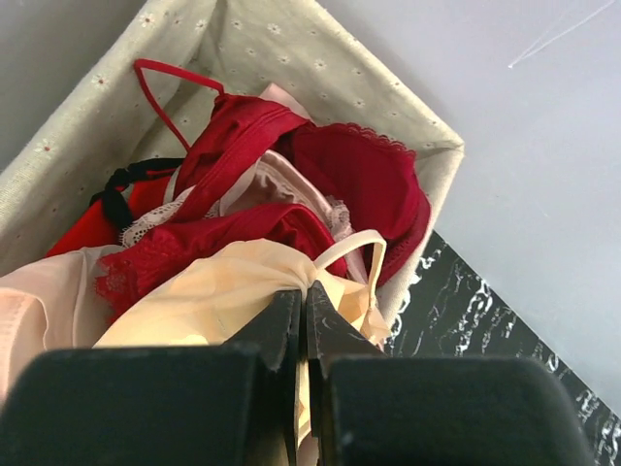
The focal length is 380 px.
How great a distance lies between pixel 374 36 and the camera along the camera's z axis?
32.7 cm

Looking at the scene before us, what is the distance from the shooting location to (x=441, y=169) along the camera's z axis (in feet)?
1.07

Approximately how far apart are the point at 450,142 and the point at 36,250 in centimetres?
32.8

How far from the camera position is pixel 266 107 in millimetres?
258

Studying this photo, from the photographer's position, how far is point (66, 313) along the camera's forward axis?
0.665ft

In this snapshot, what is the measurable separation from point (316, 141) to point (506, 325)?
1.642 ft

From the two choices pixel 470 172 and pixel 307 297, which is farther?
pixel 470 172

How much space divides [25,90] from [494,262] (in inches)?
21.76

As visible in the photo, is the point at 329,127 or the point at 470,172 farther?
the point at 470,172

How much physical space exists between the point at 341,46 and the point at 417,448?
31.0cm

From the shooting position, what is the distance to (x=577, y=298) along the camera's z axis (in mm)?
489

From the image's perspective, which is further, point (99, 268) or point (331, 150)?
point (331, 150)

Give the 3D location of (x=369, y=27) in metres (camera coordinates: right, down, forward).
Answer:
(0.049, -0.179, 0.322)

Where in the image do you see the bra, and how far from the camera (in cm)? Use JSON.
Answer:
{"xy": [223, 291], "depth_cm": 14.0}

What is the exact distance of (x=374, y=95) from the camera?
1.055ft

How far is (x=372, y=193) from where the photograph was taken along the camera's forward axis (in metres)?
0.28

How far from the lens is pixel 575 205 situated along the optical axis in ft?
1.18

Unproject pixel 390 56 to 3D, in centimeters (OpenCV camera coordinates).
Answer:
(7.0, -16.1, 33.6)
